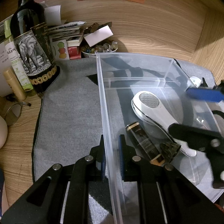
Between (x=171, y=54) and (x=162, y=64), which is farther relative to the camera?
(x=171, y=54)

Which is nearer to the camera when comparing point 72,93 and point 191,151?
point 191,151

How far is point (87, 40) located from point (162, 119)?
0.834ft

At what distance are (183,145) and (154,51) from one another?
37.6 cm

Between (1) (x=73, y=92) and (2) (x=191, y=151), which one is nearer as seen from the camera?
(2) (x=191, y=151)

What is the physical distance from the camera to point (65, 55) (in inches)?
8.47

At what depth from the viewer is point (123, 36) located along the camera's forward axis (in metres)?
0.295

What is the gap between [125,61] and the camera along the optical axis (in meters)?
0.176

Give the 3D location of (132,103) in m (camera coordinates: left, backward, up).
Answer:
(-0.035, -0.177, 0.014)

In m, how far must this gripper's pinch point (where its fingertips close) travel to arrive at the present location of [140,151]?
0.048

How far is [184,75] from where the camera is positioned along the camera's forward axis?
0.156 meters

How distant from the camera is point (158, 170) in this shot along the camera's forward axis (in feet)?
0.216

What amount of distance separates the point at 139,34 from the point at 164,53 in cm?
14.9

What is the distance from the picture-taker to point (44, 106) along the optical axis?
17.6 cm

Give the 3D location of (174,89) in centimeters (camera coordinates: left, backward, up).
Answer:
(-13.9, -20.2, 5.1)

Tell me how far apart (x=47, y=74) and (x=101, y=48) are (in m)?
0.153

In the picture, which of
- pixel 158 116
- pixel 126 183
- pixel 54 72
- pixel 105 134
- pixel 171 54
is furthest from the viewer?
pixel 171 54

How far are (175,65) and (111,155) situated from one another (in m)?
0.207

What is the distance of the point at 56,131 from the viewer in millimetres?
161

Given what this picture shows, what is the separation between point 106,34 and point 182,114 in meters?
0.270

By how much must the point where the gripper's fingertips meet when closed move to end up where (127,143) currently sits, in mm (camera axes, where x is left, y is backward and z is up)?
(-22, -25, -14)

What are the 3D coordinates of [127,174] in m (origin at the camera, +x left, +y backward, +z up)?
(-0.011, -0.066, -0.045)

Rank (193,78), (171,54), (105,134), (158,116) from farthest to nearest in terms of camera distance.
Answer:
1. (171,54)
2. (193,78)
3. (158,116)
4. (105,134)

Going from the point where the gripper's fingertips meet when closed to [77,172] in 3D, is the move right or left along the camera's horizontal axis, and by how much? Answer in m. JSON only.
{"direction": "left", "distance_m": 0.026}

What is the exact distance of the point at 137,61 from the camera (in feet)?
0.585

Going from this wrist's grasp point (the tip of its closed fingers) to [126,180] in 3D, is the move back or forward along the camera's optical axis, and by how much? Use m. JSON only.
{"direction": "back", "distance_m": 0.066}

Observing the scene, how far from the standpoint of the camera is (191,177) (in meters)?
0.118
